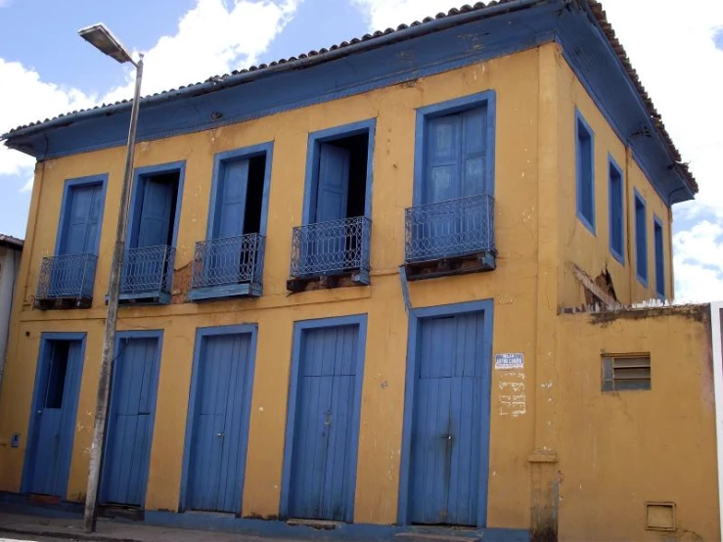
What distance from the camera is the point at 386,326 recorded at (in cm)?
1198

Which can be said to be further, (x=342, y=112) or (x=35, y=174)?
(x=35, y=174)

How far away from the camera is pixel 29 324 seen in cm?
1599

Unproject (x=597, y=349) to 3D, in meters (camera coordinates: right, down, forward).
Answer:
(2.71, 0.90, 10.21)

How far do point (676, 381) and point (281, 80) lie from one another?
24.4 ft

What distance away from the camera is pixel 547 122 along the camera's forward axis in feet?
37.1

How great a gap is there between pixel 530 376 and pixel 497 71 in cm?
413

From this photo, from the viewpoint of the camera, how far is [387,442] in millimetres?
11570

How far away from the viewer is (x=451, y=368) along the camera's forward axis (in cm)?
1148

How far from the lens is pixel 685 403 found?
9547 millimetres

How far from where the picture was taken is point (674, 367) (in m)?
9.69

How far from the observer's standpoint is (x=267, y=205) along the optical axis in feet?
44.9

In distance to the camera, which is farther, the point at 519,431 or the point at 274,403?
the point at 274,403

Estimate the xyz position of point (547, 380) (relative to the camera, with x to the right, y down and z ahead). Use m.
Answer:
(2.18, 1.28, 10.44)

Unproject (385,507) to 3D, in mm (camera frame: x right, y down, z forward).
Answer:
(312, 3015, 11352)

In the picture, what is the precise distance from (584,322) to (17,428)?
33.7 feet

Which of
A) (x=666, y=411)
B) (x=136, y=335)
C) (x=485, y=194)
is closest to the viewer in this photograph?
(x=666, y=411)

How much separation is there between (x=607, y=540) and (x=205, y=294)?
6.90m

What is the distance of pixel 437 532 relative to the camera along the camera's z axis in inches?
426

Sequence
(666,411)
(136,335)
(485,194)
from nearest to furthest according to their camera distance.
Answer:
1. (666,411)
2. (485,194)
3. (136,335)

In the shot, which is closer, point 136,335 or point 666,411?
point 666,411

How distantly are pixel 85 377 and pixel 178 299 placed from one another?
88.8 inches

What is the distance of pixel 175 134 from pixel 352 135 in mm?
3642
